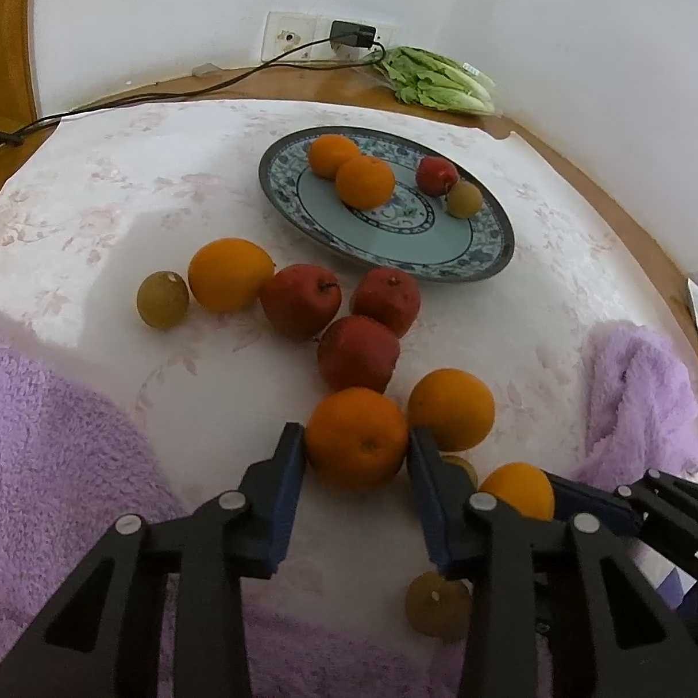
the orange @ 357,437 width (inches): 1.3
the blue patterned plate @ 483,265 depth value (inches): 7.8
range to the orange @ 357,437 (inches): 4.1
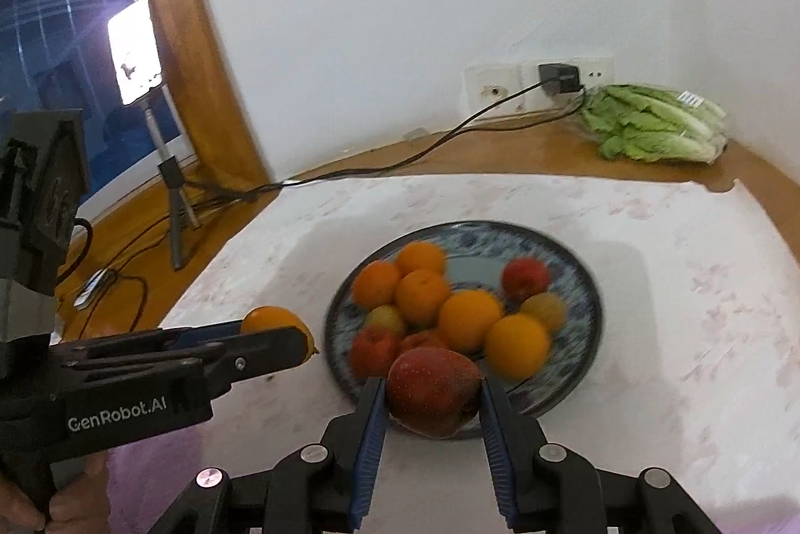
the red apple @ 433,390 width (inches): 1.1
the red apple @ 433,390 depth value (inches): 4.2
